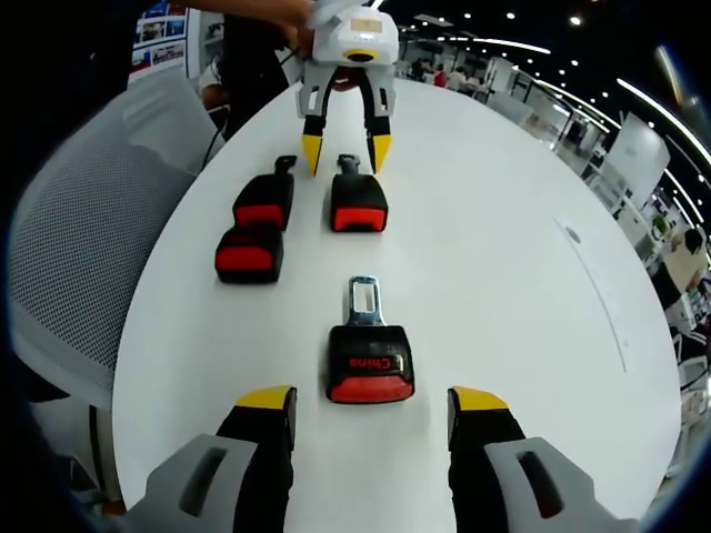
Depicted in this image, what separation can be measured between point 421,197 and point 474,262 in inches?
4.15

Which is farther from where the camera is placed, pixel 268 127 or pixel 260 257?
pixel 268 127

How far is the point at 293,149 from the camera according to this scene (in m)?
0.313

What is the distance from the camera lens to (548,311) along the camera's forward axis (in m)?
0.196

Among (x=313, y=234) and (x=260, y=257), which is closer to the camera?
(x=260, y=257)

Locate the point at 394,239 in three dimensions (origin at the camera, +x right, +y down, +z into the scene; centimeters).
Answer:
(3.0, -3.4, 22.2)

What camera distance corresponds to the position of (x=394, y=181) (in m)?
0.283

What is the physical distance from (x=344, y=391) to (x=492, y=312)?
147mm

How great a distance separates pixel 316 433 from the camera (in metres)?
0.120

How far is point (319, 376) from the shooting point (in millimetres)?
142

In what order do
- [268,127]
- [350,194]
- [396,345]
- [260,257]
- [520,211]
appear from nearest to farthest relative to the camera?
[396,345]
[260,257]
[350,194]
[520,211]
[268,127]

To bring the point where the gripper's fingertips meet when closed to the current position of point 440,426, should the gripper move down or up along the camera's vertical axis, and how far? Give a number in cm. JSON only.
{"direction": "down", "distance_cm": 4.1}

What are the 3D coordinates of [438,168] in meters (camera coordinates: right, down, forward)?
(0.116, -0.166, 0.327)

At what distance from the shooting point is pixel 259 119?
402 mm

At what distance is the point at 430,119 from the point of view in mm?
507

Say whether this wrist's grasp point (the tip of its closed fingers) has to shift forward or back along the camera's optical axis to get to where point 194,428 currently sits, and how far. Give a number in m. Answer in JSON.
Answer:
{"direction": "back", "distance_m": 0.022}

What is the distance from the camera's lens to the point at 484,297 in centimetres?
19.6

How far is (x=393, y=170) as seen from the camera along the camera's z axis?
300mm

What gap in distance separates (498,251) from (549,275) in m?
0.085

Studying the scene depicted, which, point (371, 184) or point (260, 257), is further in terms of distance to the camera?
point (371, 184)

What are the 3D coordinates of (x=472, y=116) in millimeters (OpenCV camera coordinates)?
(422, -613, 685)

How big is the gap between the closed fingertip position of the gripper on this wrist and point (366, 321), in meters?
0.045

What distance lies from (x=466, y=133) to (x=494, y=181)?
0.252 meters

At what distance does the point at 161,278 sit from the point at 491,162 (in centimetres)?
56.4

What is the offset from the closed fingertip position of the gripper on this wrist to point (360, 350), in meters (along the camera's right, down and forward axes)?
(-0.006, -0.019, 0.004)

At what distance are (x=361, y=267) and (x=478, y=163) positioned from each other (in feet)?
1.138

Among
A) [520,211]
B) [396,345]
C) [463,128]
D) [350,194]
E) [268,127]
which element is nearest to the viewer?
[396,345]
